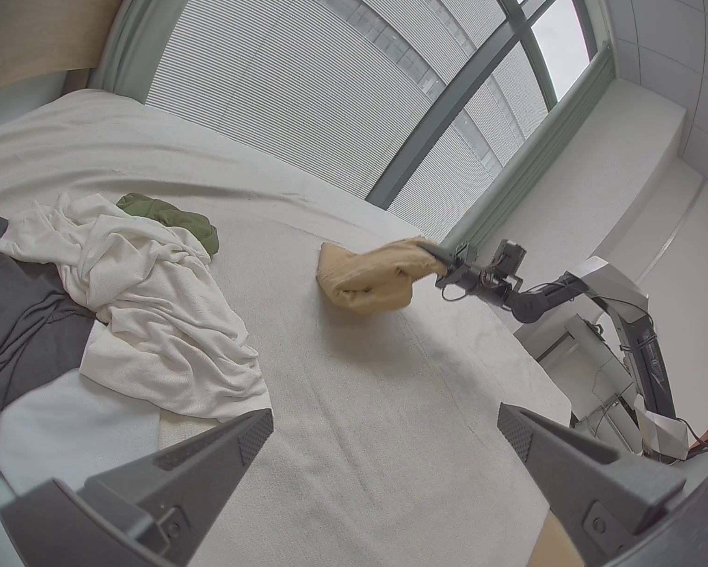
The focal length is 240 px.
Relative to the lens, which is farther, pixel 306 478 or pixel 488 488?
pixel 488 488

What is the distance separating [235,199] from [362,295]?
35.9 centimetres

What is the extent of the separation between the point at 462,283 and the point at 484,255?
6.003 ft

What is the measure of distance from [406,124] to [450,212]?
75.5cm

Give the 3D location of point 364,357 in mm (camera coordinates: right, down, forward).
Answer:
(15, 114, 362)

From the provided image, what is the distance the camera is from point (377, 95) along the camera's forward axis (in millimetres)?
1100

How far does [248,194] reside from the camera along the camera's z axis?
53.5 centimetres

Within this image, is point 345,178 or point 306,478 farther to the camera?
point 345,178

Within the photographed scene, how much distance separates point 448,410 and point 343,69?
141.9cm

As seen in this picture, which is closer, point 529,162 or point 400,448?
point 400,448

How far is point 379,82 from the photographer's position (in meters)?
1.051

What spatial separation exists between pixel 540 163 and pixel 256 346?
7.634ft

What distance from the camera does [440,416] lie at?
34.0cm

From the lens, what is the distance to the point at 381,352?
39.3cm

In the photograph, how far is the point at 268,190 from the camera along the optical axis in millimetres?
621

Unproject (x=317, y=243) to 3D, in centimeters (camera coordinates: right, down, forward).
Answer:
(-8.5, -9.4, 55.8)

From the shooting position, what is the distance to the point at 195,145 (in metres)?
0.595

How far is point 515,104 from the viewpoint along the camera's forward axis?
1.254 meters

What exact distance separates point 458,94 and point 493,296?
1380mm

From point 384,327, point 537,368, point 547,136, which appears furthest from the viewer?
point 547,136

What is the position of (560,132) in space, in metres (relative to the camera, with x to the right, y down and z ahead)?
(1.662, -1.281, 1.348)

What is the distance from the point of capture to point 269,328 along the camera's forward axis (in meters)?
0.304

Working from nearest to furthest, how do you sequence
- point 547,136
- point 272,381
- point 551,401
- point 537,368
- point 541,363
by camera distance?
point 272,381 < point 551,401 < point 537,368 < point 547,136 < point 541,363
